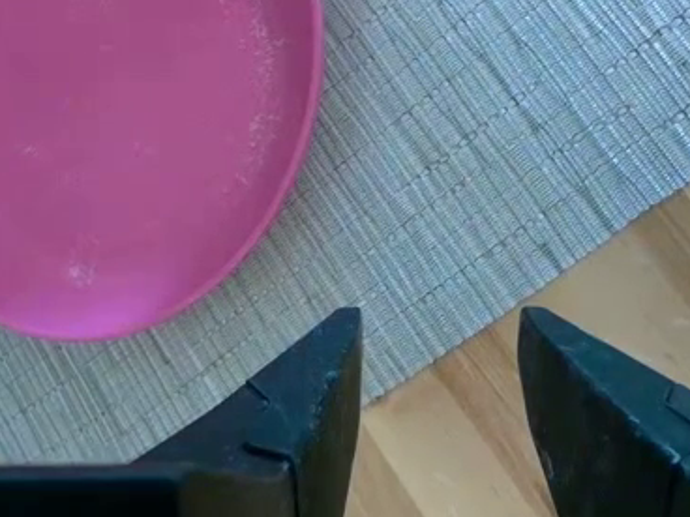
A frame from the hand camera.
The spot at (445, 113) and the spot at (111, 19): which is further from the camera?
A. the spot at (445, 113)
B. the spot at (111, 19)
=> B
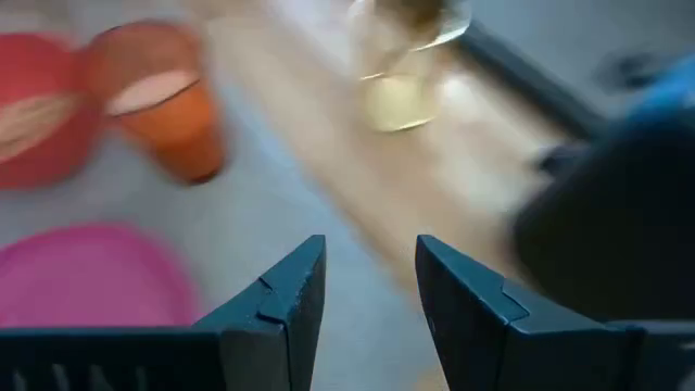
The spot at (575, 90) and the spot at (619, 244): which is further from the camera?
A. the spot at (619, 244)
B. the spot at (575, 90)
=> B
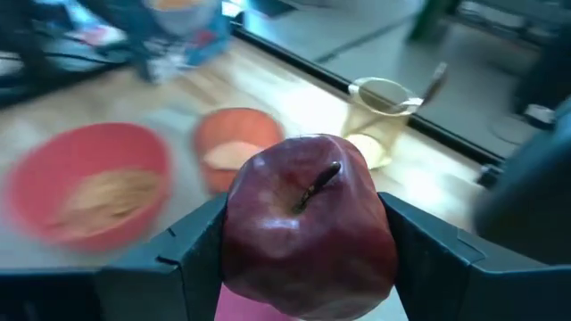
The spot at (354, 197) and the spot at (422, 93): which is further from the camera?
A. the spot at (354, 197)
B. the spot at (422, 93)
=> B
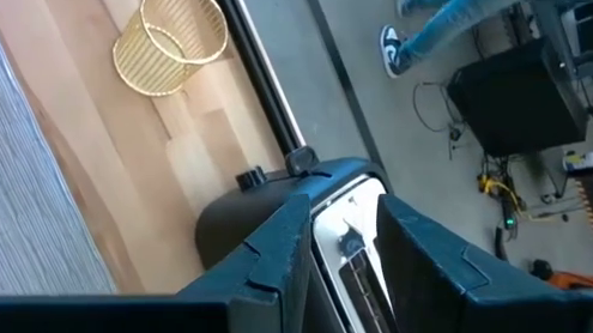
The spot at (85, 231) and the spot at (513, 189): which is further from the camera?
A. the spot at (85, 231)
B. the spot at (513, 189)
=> B
